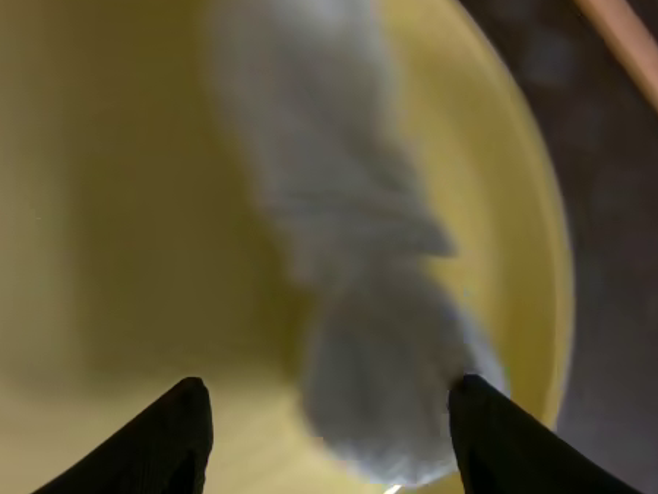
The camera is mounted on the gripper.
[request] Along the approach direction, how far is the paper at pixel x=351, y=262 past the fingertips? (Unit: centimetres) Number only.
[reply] 2.7
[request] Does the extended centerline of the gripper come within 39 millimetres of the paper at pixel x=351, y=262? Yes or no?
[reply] yes
